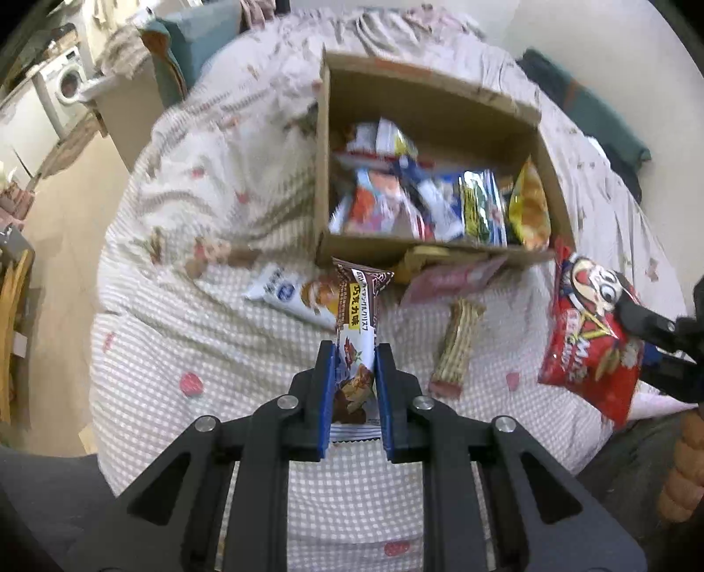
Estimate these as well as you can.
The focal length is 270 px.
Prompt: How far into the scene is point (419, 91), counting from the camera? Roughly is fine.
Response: 23 centimetres.

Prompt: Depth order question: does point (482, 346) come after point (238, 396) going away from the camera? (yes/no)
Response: Yes.

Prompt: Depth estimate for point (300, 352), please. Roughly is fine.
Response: 21 centimetres.

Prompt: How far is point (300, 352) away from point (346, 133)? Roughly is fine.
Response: 25 centimetres.

